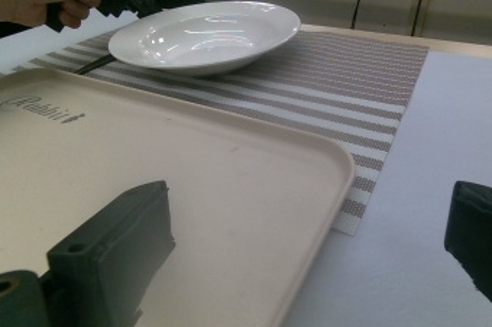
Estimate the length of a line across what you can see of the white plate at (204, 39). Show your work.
True span ≈ 19.5 cm
Edge pixels: (111, 51), (299, 27)
Span in the image = √((299 - 111)² + (51 - 27)²) = 190 px
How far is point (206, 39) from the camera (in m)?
0.40
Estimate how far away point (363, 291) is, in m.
0.15
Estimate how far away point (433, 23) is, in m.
0.79
